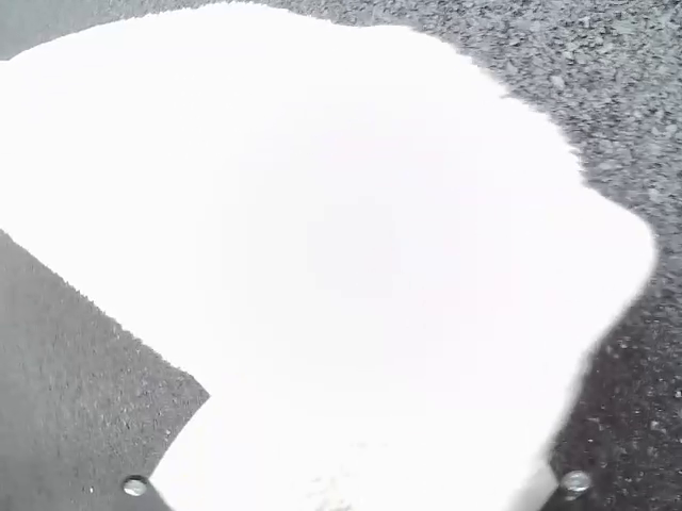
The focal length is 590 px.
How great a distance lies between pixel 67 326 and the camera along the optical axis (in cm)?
22.8

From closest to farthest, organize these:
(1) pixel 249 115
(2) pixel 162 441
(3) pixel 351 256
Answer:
1. (3) pixel 351 256
2. (1) pixel 249 115
3. (2) pixel 162 441

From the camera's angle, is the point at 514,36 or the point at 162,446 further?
the point at 162,446

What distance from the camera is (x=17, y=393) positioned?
0.28 meters

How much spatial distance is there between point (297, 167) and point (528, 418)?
0.08 meters

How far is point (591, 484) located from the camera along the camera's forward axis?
96mm

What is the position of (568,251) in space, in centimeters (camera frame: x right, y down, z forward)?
(3.9, -0.3, 9.8)

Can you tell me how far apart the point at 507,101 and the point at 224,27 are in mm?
104

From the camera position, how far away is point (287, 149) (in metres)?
0.14

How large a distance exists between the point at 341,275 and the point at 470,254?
1.22 inches

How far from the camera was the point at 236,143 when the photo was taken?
0.501ft

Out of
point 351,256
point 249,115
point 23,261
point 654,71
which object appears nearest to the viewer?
point 654,71

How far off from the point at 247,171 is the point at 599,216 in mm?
90

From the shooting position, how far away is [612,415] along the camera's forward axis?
0.10 meters

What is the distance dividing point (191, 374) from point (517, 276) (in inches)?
4.02

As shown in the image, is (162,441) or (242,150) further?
(162,441)

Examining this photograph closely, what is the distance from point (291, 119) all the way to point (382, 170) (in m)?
0.03

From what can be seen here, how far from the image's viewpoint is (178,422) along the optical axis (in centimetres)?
17.4

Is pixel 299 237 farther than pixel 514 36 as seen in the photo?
Yes

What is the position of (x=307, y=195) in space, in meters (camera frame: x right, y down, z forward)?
(-0.010, -0.016, 0.136)

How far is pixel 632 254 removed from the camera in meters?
0.09

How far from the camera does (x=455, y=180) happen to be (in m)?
0.11

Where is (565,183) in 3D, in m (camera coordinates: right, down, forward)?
(0.039, -0.015, 0.099)
